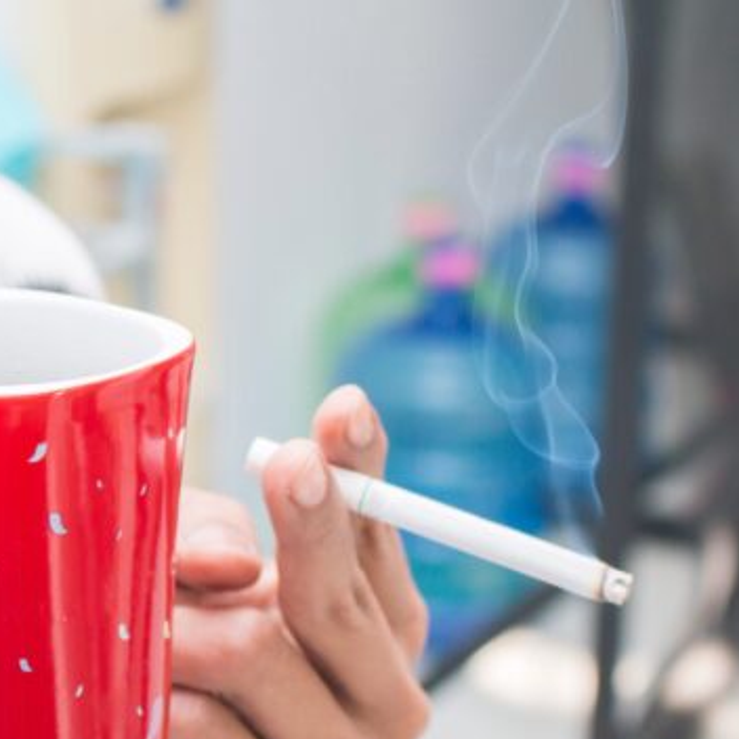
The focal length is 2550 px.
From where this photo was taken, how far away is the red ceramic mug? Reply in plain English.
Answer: It's about 0.463 m away.
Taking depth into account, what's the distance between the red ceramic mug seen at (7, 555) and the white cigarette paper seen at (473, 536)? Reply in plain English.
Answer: Around 0.103 m, point to point.
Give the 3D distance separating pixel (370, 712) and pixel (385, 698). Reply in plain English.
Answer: About 0.007 m.
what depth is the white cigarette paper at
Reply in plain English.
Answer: Roughly 0.510 m from the viewpoint.
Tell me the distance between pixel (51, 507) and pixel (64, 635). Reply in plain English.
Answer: Somewhere around 0.026 m.
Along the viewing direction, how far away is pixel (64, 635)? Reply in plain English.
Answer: Looks like 0.473 m.
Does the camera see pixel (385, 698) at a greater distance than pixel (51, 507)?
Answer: Yes
